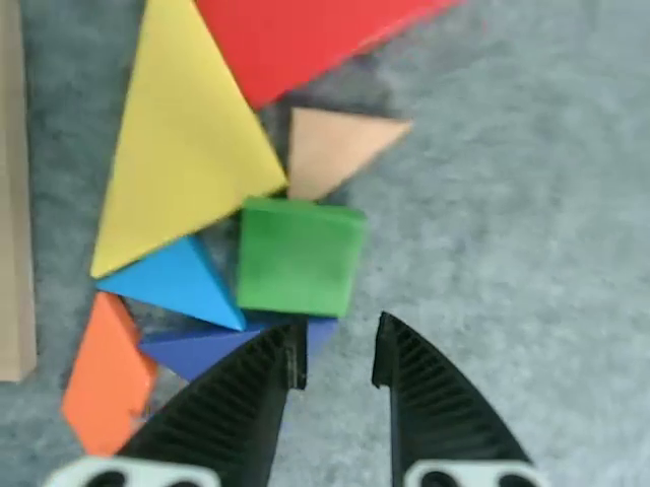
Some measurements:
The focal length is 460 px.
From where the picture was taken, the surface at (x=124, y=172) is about 13 cm away.
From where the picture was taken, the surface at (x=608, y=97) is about 14 cm away.
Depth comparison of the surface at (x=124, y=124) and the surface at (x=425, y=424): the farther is the surface at (x=124, y=124).
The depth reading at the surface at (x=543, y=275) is 15 cm.
